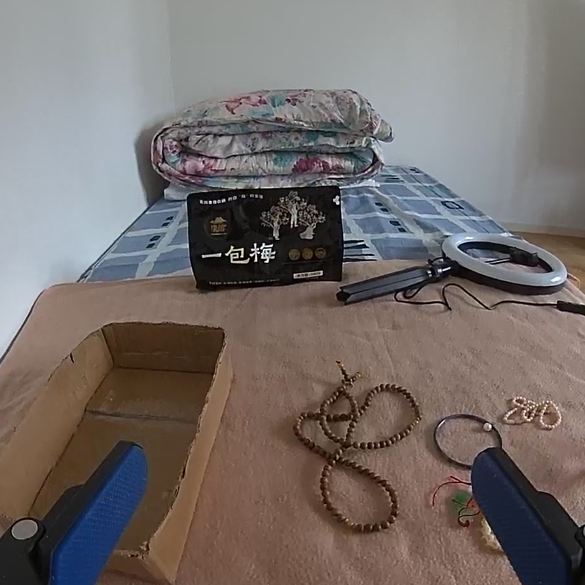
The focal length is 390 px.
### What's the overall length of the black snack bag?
Approx. 23.3 cm.

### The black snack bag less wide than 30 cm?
Yes.

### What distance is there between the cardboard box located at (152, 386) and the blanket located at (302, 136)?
Approx. 95.6 cm.

